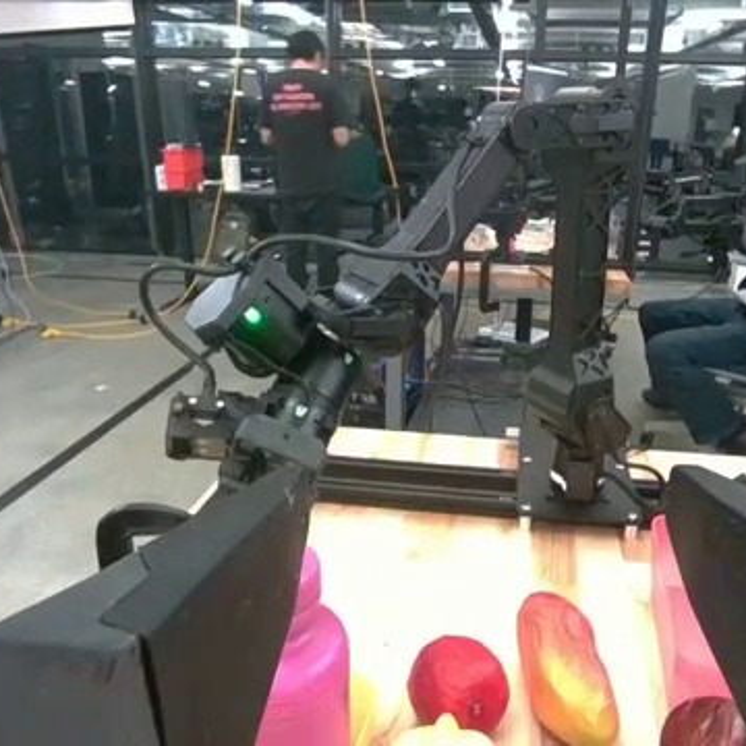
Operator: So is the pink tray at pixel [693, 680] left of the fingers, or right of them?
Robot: right
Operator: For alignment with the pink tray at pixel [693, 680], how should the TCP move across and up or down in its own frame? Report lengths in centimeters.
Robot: right by 16.8, down by 30.2
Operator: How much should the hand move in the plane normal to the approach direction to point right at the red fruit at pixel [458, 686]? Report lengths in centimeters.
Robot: right by 0.3, down by 27.1
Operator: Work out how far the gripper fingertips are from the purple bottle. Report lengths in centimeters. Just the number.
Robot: 28.3
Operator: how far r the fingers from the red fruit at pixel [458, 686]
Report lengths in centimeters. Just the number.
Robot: 35.9
